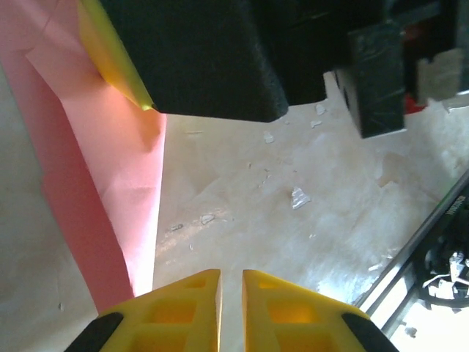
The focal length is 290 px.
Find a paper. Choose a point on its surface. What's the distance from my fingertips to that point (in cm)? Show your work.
Where the fingertips would meet: at (232, 283), depth ≈ 9.4 cm
Paper: at (109, 191), depth ≈ 11.1 cm
Ahead = object depth − fingertip depth = 11.1 − 9.4 = 1.7 cm
Right of the fingertips ≈ -4.7 cm
Down from the fingertips ≈ -2.9 cm
Distance = √(ahead² + right² + down²) = √(1.7² + (-4.7)² + (-2.9)²) = 5.8 cm
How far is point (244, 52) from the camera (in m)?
0.07
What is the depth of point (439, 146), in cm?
28.9
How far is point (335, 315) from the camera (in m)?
0.06
